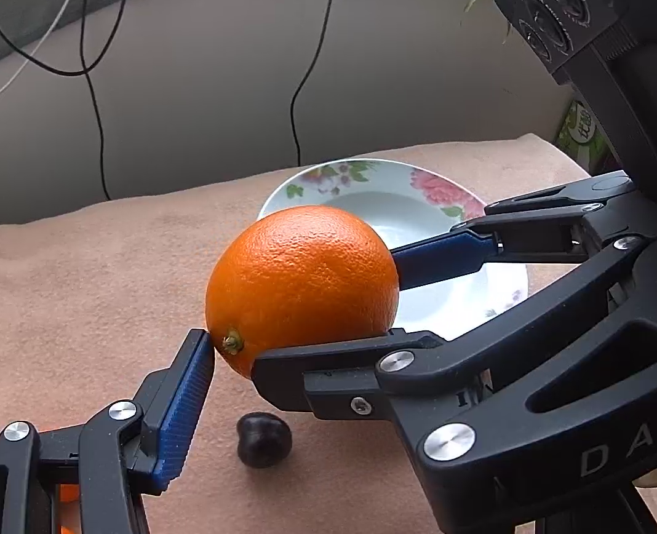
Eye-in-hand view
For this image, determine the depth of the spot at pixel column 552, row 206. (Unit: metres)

0.130 metres

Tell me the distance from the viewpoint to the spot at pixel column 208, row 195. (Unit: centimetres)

28.9 centimetres

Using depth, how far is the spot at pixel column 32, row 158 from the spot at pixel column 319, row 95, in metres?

0.354 metres

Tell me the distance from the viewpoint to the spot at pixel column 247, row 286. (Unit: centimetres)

10.7 centimetres

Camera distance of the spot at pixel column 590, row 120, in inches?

25.9 inches

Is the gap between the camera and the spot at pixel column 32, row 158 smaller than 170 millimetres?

no

